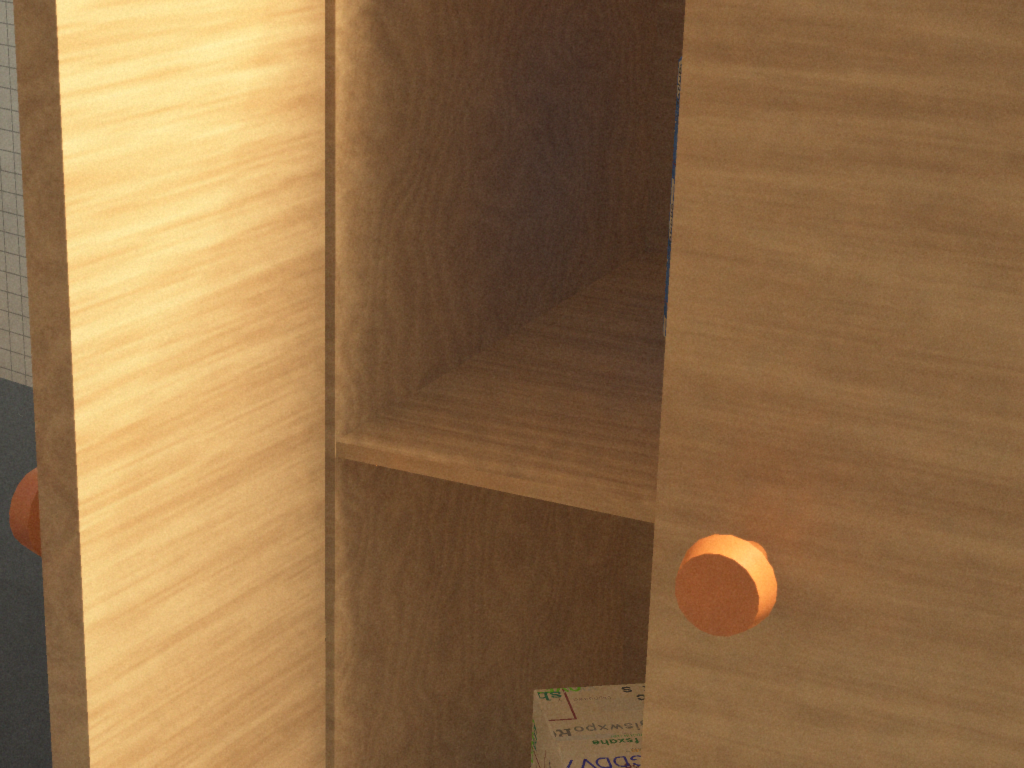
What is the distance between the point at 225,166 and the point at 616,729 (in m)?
0.293

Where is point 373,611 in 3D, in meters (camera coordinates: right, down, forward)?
(-0.047, 0.076, 0.667)

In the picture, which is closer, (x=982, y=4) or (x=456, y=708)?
(x=982, y=4)

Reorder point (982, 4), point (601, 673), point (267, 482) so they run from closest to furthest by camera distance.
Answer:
point (982, 4) → point (267, 482) → point (601, 673)

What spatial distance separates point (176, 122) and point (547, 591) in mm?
338

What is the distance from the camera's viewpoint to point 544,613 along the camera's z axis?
2.662 feet

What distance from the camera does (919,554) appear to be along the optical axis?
53.2 cm

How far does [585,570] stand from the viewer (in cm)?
84.7

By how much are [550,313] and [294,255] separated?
7.40 inches

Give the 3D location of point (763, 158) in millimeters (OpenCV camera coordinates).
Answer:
(66, -59, 519)

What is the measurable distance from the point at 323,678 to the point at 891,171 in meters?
0.261

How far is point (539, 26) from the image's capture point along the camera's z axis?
70.9 cm

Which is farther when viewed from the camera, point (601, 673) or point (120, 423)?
point (601, 673)

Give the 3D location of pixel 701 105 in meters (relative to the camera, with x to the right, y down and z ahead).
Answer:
(0.050, -0.073, 0.522)

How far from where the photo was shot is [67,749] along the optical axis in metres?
0.552

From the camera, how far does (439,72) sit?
64.4 cm

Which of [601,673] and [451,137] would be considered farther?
[601,673]

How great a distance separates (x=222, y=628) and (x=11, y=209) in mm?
919

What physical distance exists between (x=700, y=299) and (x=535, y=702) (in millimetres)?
273

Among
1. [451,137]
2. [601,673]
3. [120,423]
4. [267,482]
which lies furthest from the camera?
[601,673]

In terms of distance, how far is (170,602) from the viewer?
1.859ft

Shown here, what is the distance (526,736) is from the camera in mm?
816

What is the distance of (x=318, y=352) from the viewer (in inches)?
23.96
